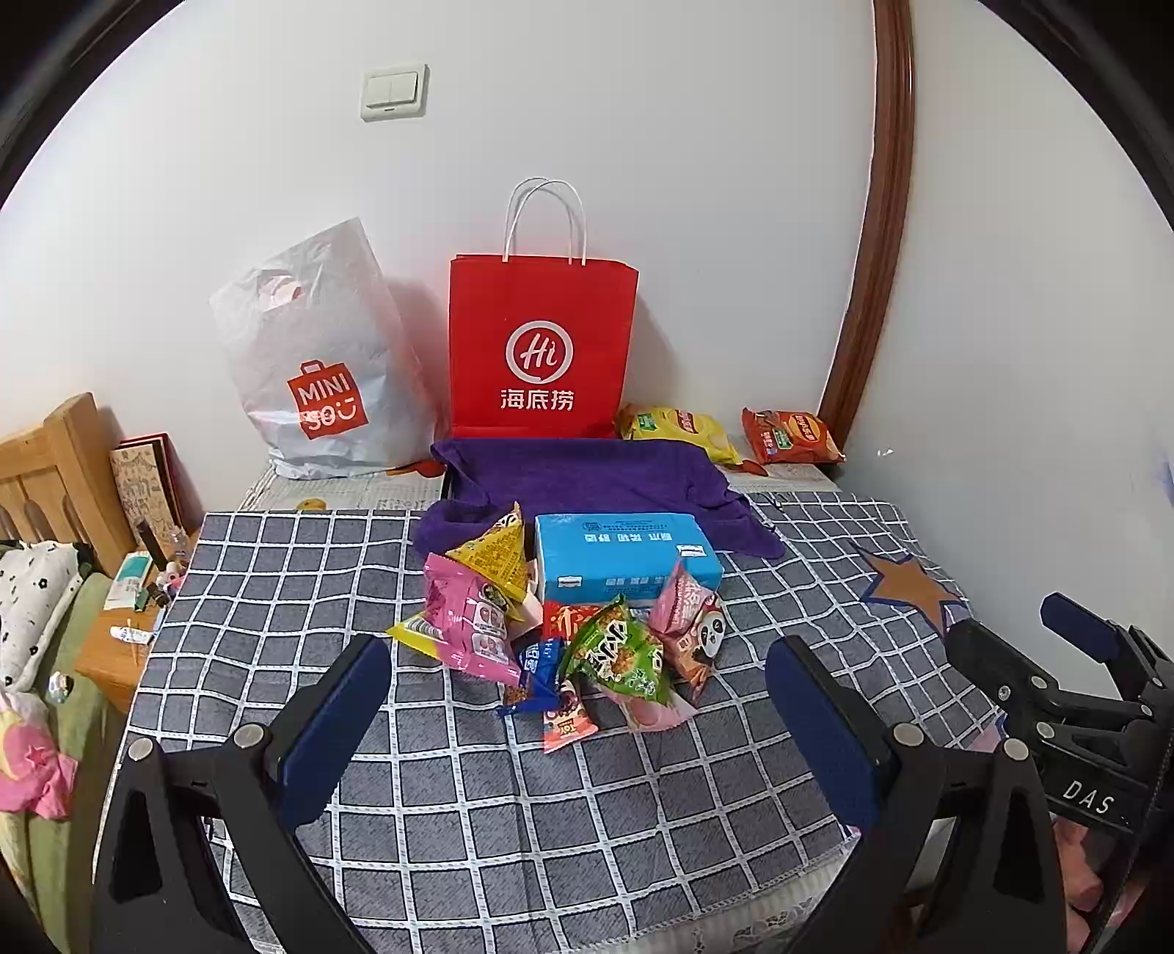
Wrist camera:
Input: Distance from camera: which is greater, the blue tissue box seen at <593, 558> or the orange chip bag seen at <780, 435>?
(A) the blue tissue box
(B) the orange chip bag
Output: (B)
Input: Please, the length of the blue tissue box seen at <593, 558>?
(A) 65.9 cm
(B) 40.8 cm
(C) 15.6 cm
(D) 25.3 cm
Output: (C)
Input: Between the purple towel seen at <569, 475> and the grey checked cloth seen at <454, 836>, which is further from where the shot was taken?
(A) the grey checked cloth
(B) the purple towel
Output: (B)
